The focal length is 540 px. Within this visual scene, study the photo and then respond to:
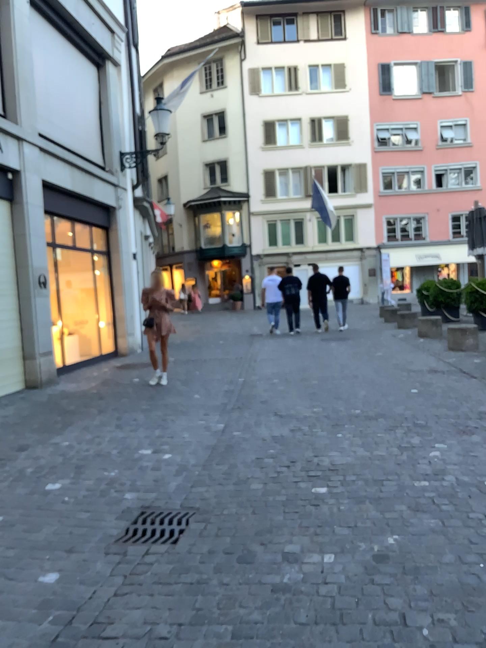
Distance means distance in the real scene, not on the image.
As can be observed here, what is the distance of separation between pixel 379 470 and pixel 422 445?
0.66 meters

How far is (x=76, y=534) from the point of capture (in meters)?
3.09

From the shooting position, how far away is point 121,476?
13.2 feet

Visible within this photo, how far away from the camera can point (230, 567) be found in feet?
8.49

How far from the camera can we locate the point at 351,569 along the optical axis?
8.12 feet

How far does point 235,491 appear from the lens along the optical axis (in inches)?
141

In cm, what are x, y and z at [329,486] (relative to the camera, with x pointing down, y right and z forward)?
(110, 57, 353)

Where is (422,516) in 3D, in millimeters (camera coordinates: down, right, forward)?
(1098, 995, 2990)

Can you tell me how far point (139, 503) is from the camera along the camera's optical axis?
3.49 meters

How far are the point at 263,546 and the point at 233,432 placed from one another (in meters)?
2.17

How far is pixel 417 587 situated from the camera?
2297mm

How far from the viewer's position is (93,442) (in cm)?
484

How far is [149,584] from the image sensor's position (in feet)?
8.18

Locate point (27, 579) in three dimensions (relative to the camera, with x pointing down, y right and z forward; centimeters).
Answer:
(126, -103, 261)

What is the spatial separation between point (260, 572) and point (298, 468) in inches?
56.4
